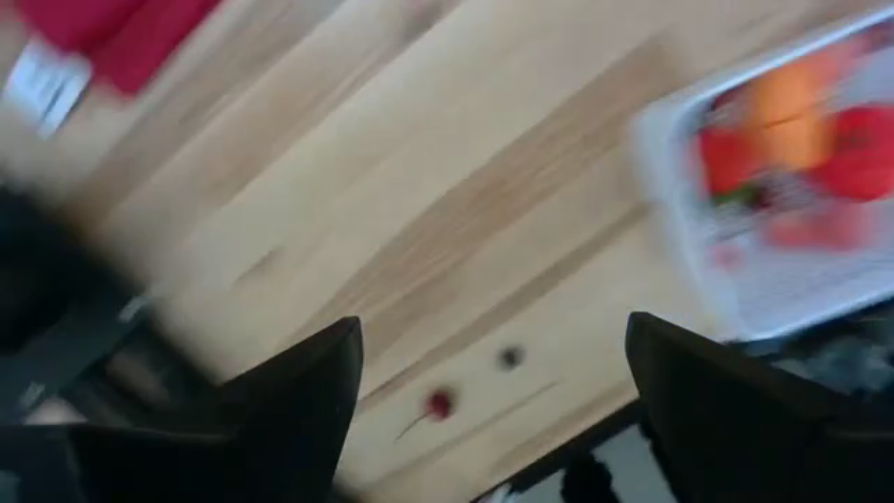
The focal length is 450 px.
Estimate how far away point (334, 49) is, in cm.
28.0
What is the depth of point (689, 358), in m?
0.081
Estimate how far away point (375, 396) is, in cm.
36.4
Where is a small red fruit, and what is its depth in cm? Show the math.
Location: (855, 175)
Edge pixels: (850, 109), (850, 197)
Apparent size = 197 − 109 = 88 px
Actual size ≈ 5.3 cm
Distance from the camera = focal length × actual size / apparent size = 450 × 5.3 / 88 = 27.1 cm
